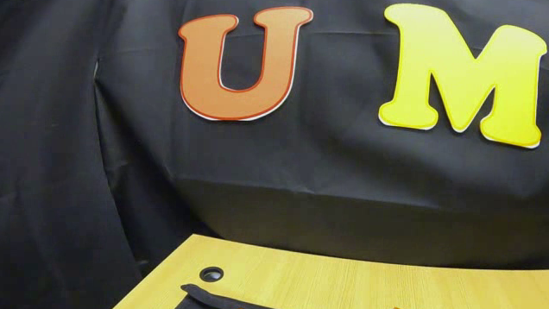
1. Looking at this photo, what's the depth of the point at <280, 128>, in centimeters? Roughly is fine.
Around 55 centimeters
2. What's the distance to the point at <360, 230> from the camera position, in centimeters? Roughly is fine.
Around 54 centimeters
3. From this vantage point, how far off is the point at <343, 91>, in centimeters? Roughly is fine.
Around 50 centimeters
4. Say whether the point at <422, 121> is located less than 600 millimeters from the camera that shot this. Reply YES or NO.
YES
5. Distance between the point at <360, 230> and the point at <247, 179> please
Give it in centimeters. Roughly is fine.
Around 27 centimeters
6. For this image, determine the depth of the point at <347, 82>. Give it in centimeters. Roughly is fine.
Around 49 centimeters
